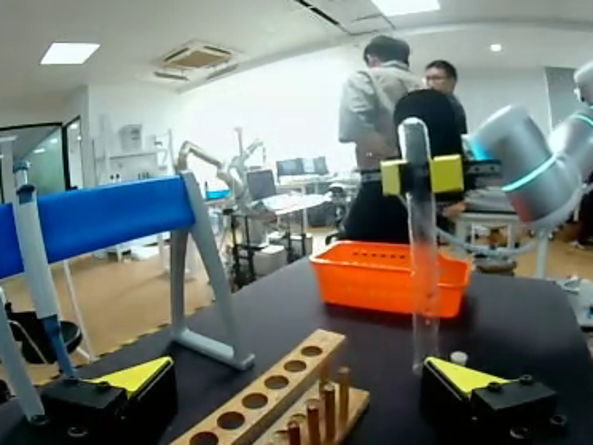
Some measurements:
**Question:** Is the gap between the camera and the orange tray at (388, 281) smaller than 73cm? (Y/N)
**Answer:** Y

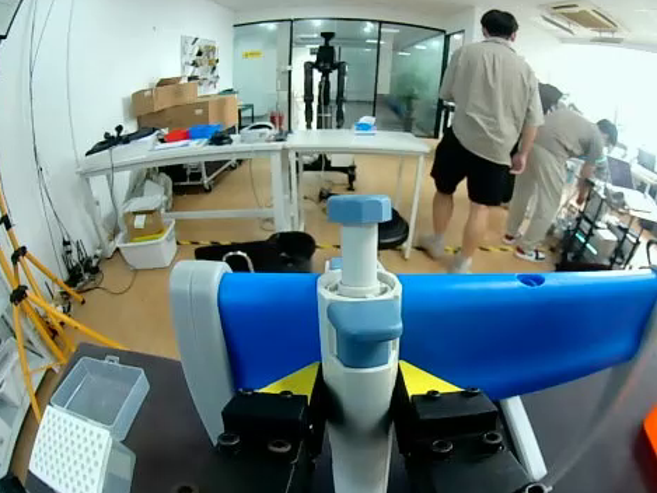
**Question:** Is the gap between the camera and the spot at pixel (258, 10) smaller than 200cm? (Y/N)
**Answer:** N

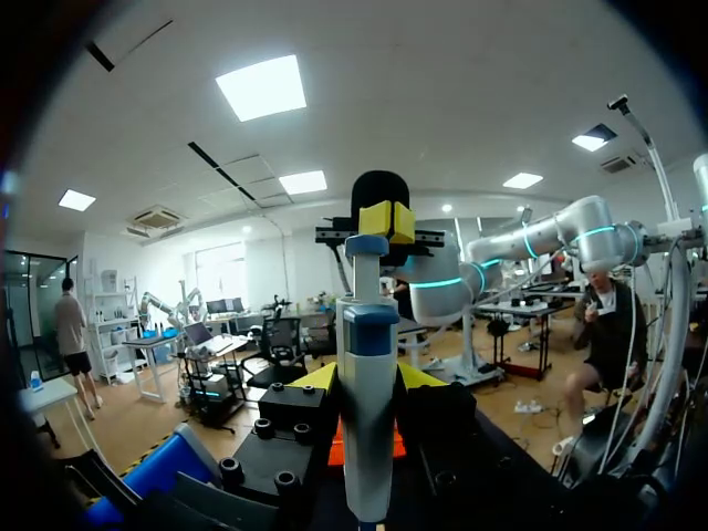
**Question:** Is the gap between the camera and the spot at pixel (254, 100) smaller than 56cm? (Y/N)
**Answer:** N

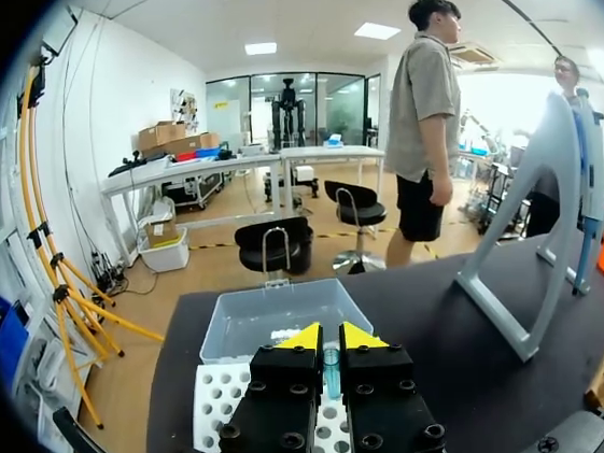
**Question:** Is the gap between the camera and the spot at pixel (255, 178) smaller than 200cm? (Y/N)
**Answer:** N

